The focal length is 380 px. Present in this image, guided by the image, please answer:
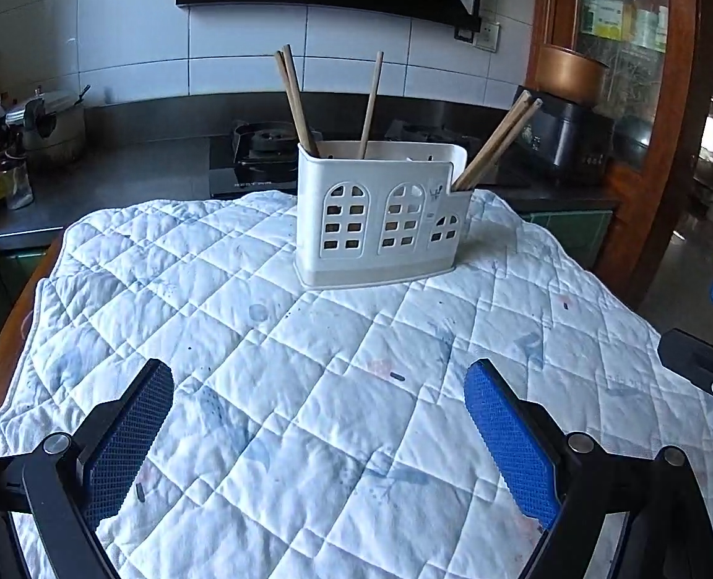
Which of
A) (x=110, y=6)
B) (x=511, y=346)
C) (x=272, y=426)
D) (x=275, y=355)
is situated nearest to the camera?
(x=272, y=426)

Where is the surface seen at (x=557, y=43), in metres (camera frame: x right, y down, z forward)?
(0.753, -0.847, 1.016)

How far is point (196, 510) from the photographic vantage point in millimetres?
198

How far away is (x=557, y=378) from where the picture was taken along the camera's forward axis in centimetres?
32.8

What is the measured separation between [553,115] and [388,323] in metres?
0.858

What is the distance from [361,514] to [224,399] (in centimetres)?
13.4

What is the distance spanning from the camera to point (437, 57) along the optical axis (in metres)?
1.046

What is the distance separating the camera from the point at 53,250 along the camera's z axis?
16.19 inches

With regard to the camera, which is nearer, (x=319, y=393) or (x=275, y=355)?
(x=319, y=393)

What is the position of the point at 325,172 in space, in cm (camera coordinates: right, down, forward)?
(-2.6, -10.3, 32.8)

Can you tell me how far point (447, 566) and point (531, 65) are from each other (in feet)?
4.916

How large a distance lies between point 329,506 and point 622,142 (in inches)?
51.14

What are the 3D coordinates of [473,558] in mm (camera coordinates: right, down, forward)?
(78, 172, 191)

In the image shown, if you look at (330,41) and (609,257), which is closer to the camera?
(330,41)

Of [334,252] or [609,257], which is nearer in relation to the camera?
[334,252]

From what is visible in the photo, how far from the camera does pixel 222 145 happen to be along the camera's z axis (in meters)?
0.847

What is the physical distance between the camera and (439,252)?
435 millimetres

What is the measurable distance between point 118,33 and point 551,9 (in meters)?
1.414

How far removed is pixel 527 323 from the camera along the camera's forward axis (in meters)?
0.392

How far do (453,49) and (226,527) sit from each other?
132.0 cm

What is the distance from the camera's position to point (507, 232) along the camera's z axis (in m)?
0.569

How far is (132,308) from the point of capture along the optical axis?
0.336 m

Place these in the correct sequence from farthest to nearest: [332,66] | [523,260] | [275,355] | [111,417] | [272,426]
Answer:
[332,66]
[523,260]
[275,355]
[272,426]
[111,417]
